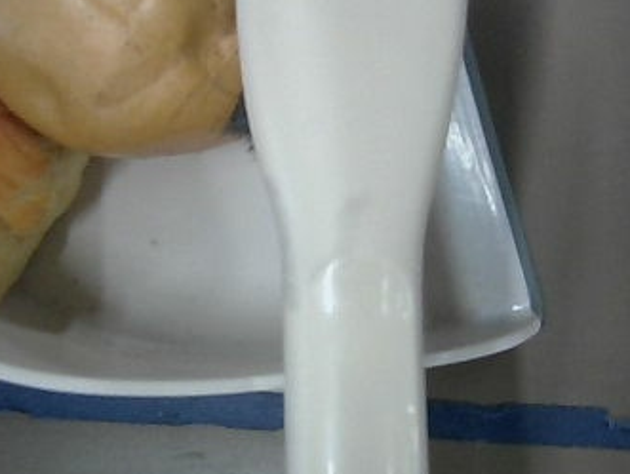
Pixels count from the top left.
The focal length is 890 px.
Where along the depth axis is the brush handle near [351, 198], counting from the camera? 145 mm
